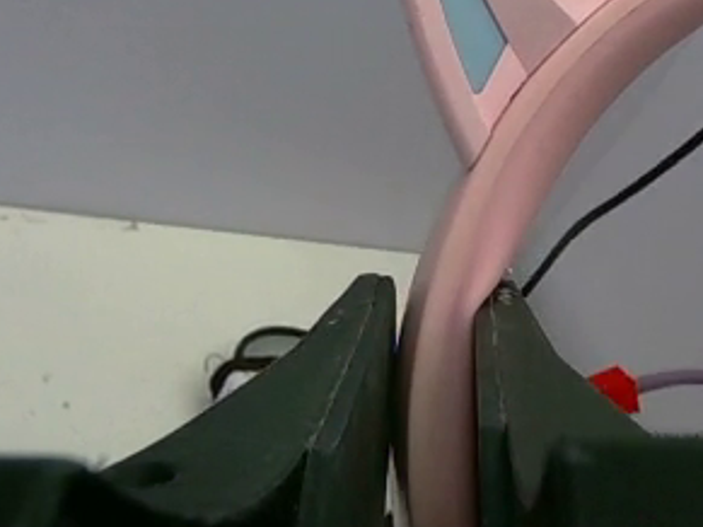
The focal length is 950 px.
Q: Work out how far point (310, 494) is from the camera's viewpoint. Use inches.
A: 2.9
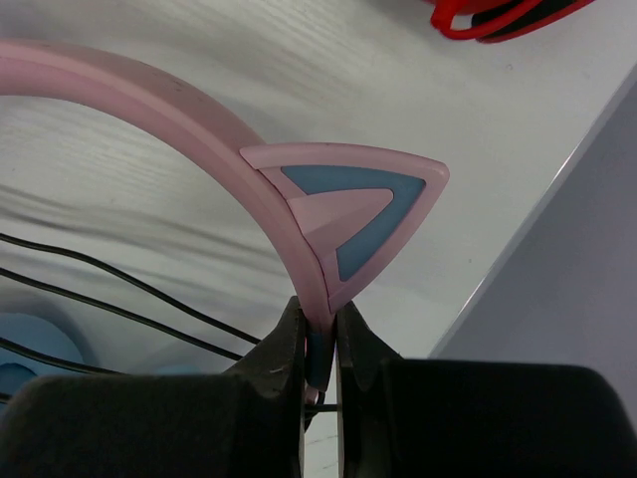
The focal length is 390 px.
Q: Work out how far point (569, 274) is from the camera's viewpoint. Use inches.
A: 9.3
